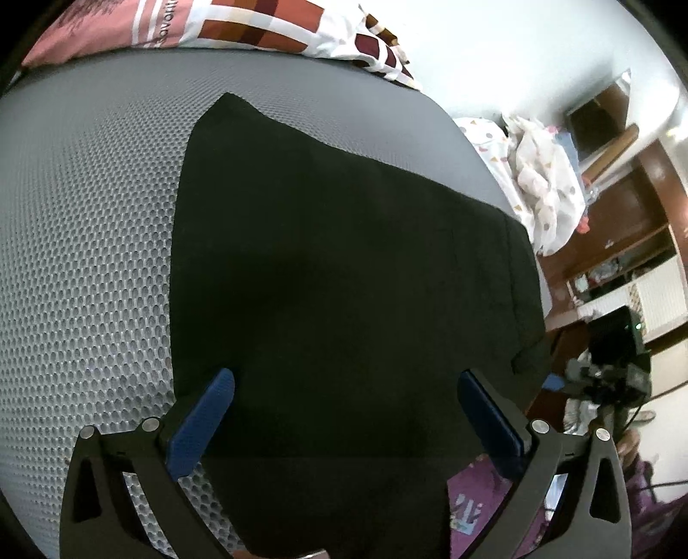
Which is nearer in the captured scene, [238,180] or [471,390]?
[471,390]

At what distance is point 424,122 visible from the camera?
403 mm

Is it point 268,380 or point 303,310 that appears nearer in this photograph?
point 268,380

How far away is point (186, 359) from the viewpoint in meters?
0.10

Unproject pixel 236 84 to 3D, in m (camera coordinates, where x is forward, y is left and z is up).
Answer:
(0.201, 0.116, 0.222)

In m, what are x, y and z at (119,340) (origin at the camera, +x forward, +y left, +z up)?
(0.093, 0.111, -0.024)

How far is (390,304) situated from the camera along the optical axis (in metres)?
0.16

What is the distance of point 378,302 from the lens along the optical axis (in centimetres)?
16.1

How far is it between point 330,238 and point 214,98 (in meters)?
0.19

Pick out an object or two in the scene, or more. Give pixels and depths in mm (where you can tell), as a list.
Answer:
- grey mesh bed [87, 214]
- black pants [344, 267]: 155 mm

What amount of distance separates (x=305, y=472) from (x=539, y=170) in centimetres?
104.2

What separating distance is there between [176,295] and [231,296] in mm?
29

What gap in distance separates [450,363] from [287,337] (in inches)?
4.62

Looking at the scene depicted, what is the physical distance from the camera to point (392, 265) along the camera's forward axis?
0.571ft

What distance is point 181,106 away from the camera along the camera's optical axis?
0.16m

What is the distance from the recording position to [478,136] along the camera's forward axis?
0.72 m

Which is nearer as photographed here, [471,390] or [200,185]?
[471,390]

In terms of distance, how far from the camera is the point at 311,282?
0.465ft
